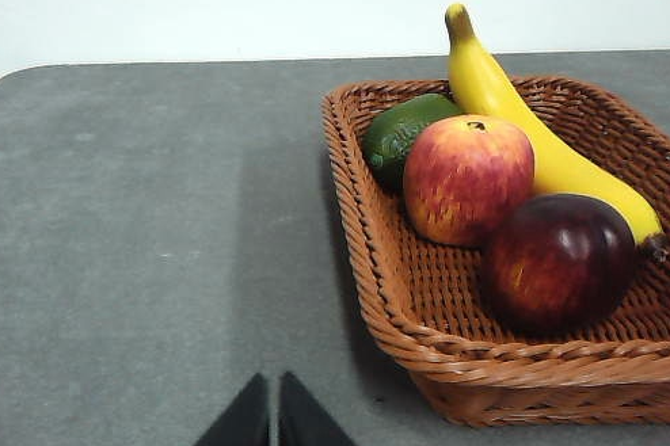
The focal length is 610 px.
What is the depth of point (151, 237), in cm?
38.6
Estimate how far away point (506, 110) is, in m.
0.39
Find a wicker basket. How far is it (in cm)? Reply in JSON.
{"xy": [400, 311], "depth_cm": 22.9}
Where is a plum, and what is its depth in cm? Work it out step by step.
Location: (559, 263)
Edge pixels: (501, 320), (613, 209)
Size in the image = √((613 - 501)² + (320 - 209)²) = 158 px
True size ≈ 6.8 cm
Depth = focal length × true size / size in the image = 610 × 6.8 / 158 = 26.3 cm
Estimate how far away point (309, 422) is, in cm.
9.9
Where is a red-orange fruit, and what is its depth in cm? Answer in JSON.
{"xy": [467, 179], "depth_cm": 31.9}
